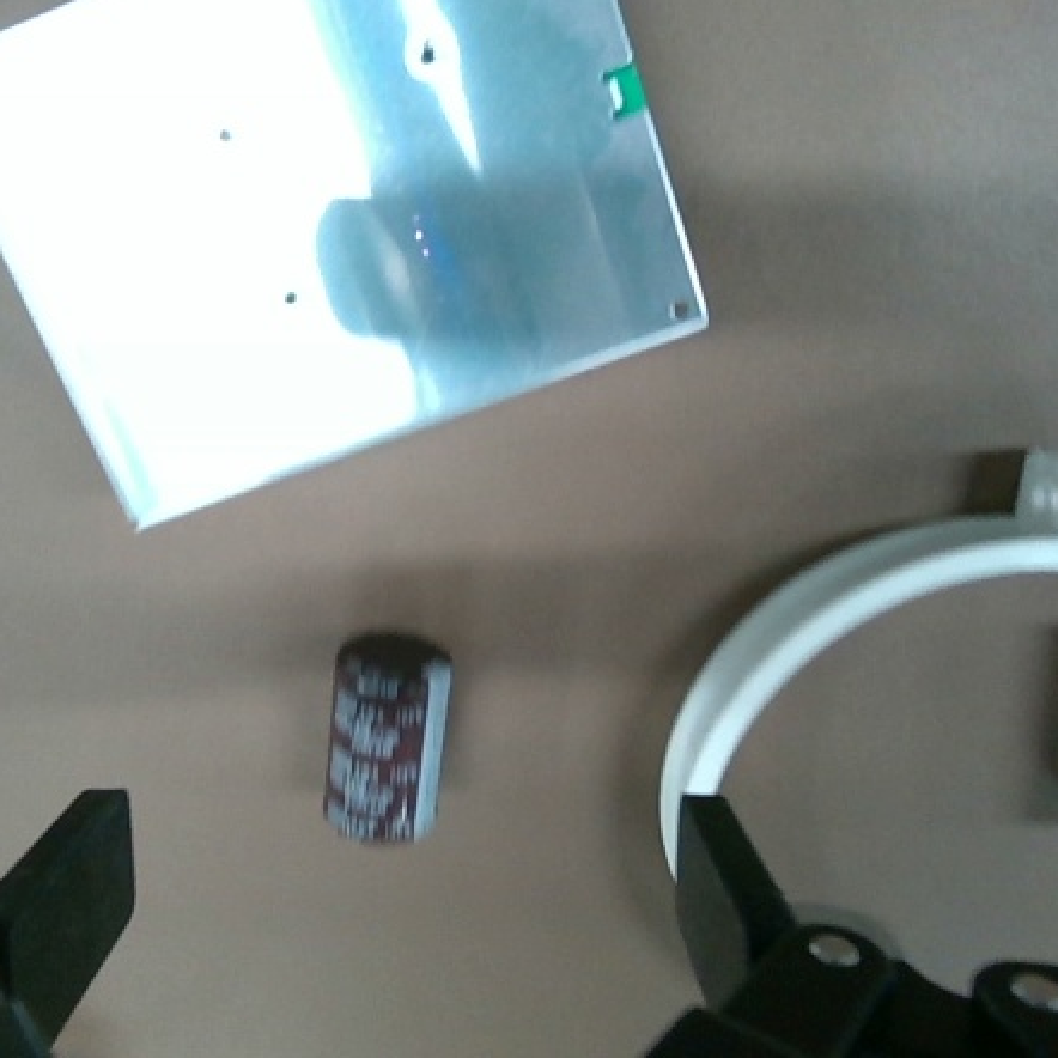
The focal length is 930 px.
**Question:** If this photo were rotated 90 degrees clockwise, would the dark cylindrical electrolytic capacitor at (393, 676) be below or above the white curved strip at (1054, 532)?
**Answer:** above

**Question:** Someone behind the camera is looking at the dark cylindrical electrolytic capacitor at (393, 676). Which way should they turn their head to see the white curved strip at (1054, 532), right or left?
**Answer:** right

